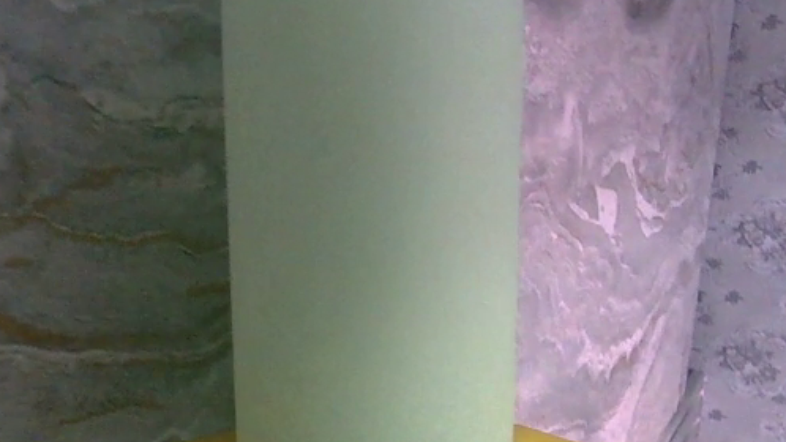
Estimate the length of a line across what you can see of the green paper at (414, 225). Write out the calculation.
True size ≈ 2.8 cm
Edge pixels: (231, 225), (516, 225)
Apparent size = 516 - 231 = 285 px
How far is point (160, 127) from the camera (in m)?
0.102
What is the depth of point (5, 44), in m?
0.083
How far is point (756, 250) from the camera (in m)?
0.506
